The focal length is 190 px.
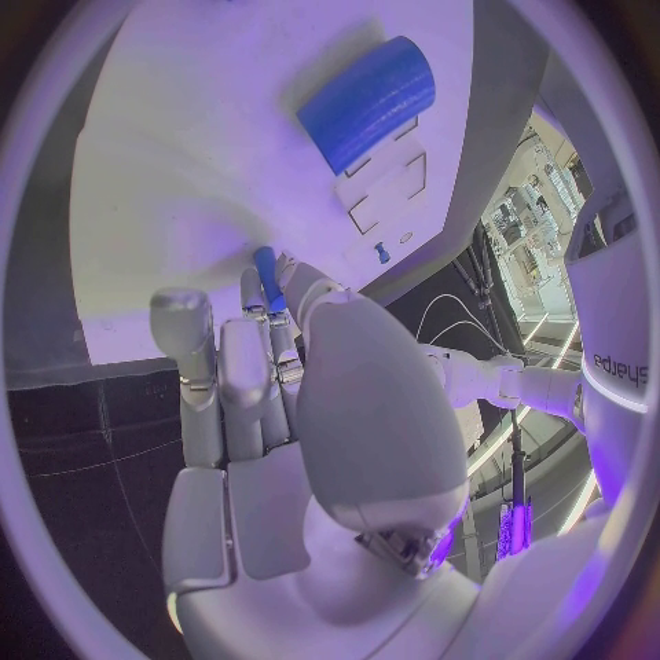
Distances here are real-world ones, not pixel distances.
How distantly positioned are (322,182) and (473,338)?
828 millimetres

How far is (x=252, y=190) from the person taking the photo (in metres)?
0.095

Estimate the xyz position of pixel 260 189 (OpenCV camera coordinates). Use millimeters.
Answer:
(-39, -69, 97)

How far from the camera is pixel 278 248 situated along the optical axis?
0.152 m

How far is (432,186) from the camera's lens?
0.161 meters

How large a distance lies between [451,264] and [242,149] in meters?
0.819

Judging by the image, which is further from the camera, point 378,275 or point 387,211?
point 378,275

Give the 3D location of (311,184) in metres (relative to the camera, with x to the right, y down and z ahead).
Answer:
(-0.009, -0.079, 0.112)

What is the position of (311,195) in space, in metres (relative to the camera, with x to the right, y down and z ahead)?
(-0.009, -0.077, 0.120)

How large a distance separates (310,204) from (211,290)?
106 millimetres

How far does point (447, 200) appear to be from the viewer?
20.0 cm

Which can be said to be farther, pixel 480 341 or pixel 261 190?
pixel 480 341

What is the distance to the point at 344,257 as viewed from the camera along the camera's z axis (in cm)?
21.7

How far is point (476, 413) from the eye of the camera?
35.07 inches

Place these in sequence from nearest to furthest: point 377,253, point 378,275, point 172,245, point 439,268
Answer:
point 172,245
point 377,253
point 378,275
point 439,268

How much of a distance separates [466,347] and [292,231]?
81.8cm

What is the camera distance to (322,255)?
0.629 feet

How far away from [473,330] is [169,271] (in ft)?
2.989

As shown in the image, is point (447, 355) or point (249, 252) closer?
point (249, 252)

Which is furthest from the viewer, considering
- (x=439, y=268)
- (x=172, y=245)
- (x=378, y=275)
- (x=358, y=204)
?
(x=439, y=268)

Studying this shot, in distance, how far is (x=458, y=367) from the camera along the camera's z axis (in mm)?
340

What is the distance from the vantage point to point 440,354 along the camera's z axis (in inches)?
13.91

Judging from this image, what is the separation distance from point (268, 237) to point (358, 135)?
94 mm
